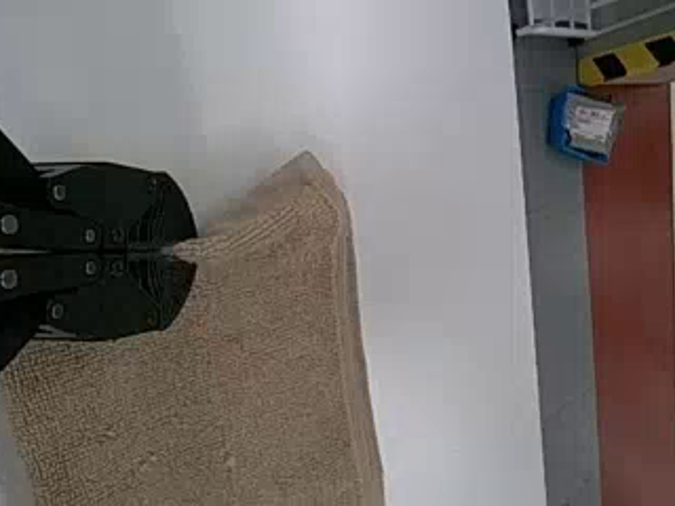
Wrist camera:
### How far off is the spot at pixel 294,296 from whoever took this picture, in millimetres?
Looks like 237mm.

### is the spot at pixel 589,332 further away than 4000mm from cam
Nope

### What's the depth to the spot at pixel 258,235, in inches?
Looks like 8.8in.

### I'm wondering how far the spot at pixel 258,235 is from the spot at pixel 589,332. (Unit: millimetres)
About 2103mm, straight-line.

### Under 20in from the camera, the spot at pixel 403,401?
Yep

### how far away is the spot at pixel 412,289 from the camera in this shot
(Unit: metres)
Its depth is about 0.301m.

